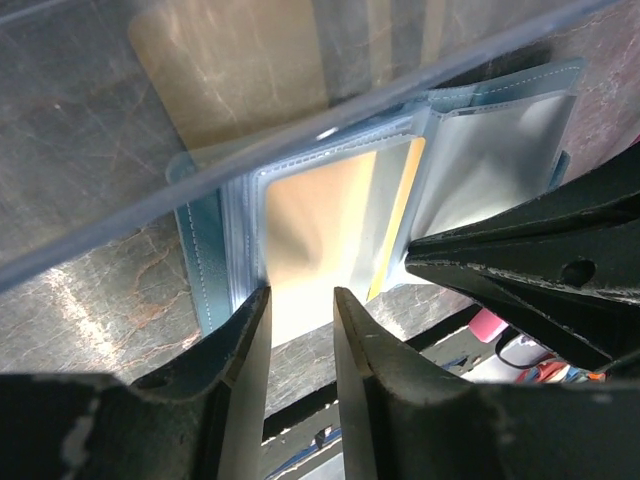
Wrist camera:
lens-to-spot at pixel (374,106) distance: 132 mm
more distant: the spot at pixel (96,360) or the spot at pixel (541,129): The spot at pixel (541,129)
3D dist the spot at pixel (541,129) to the spot at pixel (171,259): 153 mm
the spot at pixel (622,378) camera range: 135 mm
